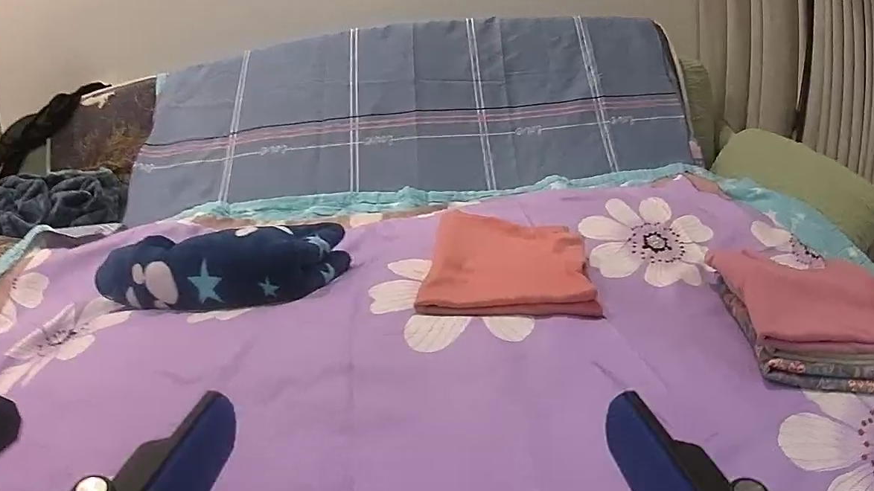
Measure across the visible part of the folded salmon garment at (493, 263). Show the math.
Actual size ≈ 18.4 cm
Edges: (431, 262), (587, 265)
Size in the image = √((587 - 431)² + (265 - 262)²) = 156 px
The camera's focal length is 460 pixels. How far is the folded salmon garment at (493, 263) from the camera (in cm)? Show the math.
Distance = focal length · actual size / size in the image = 460 · 18.4 / 156 = 54.3 cm
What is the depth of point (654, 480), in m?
0.082
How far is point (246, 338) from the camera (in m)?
0.460
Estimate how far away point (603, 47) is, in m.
1.090
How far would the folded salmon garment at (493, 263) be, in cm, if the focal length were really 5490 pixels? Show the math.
Distance = focal length · actual size / size in the image = 5490 · 18.4 / 156 = 647.5 cm
